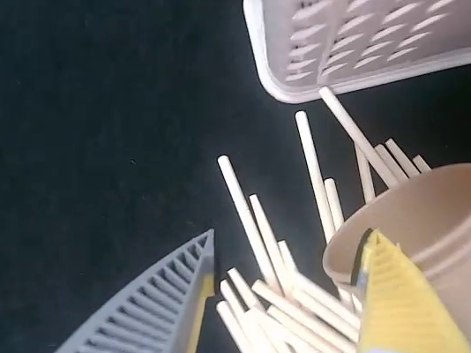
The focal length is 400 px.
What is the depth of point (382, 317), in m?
0.09
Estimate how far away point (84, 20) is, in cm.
21.9
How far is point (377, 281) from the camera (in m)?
0.11
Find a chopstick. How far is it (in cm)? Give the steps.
Pixel: (250, 221)
Opposite edges: (221, 155), (270, 278)
Apparent span = sqrt((270 - 221)^2 + (278 - 155)^2) = 132 px
Physical span: about 7.0 cm
Distance = focal length * physical span / apparent span = 400 * 7.0 / 132 = 21.2 cm
